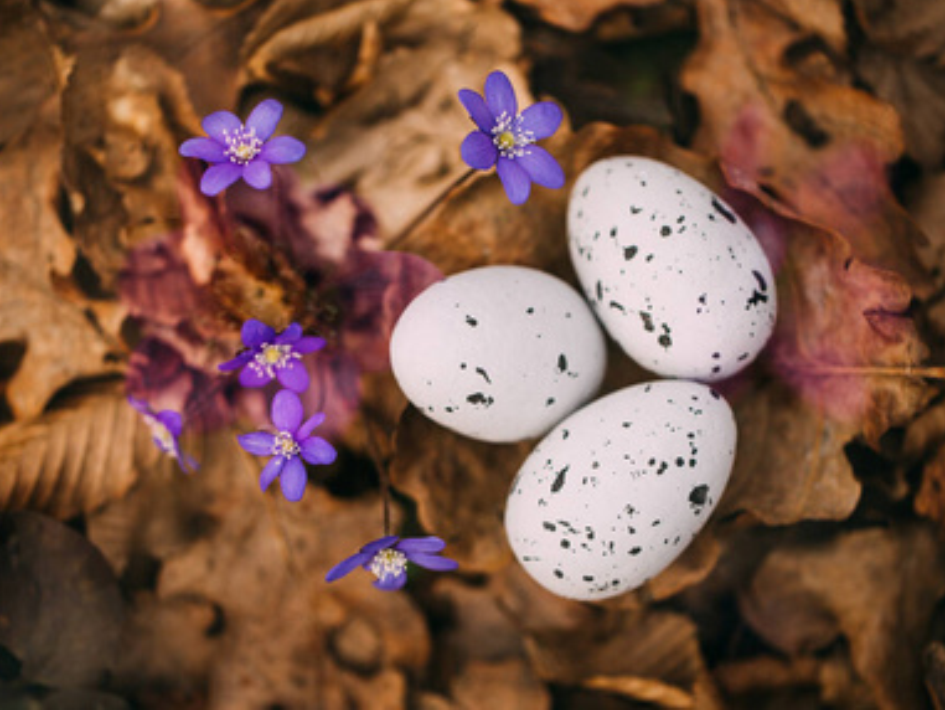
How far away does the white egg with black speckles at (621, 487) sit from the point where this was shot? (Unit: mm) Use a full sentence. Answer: The white egg with black speckles at (621, 487) lies at roughly 216 millimetres from the camera.
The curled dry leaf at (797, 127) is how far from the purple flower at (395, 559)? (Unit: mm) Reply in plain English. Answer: Straight-line distance, the purple flower at (395, 559) to the curled dry leaf at (797, 127): 123 millimetres.
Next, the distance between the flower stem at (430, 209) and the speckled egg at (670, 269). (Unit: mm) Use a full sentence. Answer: Between the flower stem at (430, 209) and the speckled egg at (670, 269), the distance is 56 millimetres.
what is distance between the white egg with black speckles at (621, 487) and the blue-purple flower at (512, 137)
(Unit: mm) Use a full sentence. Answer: The distance of the white egg with black speckles at (621, 487) from the blue-purple flower at (512, 137) is about 70 millimetres.
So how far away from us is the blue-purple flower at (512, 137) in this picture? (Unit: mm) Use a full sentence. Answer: The camera is separated from the blue-purple flower at (512, 137) by 228 millimetres.
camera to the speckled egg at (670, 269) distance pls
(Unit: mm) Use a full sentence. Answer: Along the camera's viewing axis, the speckled egg at (670, 269) is 220 millimetres out.
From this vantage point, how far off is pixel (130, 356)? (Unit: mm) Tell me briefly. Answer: The depth of pixel (130, 356) is 251 millimetres.
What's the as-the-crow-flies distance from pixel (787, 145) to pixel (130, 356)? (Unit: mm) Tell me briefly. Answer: The distance of pixel (787, 145) from pixel (130, 356) is about 146 millimetres.
